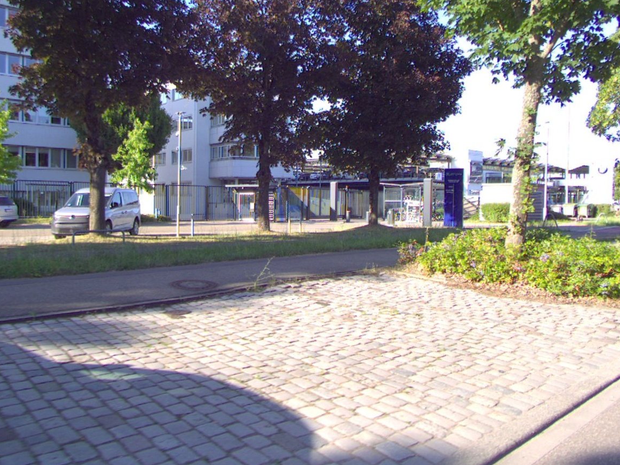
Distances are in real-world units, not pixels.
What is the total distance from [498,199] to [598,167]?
2739cm

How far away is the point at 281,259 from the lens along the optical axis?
38.0ft

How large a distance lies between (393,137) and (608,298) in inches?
538

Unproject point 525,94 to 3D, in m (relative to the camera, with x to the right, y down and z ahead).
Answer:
(4.00, -2.50, 10.47)

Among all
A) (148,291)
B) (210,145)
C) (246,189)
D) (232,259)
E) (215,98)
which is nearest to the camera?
(148,291)

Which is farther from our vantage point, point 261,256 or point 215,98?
point 215,98

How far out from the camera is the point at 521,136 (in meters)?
10.2

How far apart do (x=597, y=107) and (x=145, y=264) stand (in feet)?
77.9

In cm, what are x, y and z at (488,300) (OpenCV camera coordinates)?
(264, 96, 843)

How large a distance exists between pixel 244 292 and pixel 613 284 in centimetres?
561

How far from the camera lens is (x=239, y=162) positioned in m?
55.4

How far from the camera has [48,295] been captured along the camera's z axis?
22.7ft

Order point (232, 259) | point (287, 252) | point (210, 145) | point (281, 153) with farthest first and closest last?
1. point (210, 145)
2. point (281, 153)
3. point (287, 252)
4. point (232, 259)

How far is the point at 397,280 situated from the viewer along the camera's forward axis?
10.00 m

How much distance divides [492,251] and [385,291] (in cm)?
246

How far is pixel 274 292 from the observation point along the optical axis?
8319 millimetres

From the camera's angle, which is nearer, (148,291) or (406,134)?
(148,291)

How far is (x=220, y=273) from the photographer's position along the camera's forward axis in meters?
9.37

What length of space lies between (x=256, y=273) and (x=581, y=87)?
8036 mm

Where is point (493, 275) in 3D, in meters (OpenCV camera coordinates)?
(3.14, 0.70, 9.74)

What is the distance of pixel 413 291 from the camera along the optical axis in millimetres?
8903

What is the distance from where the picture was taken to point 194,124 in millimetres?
57567

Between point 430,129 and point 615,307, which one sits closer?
point 615,307
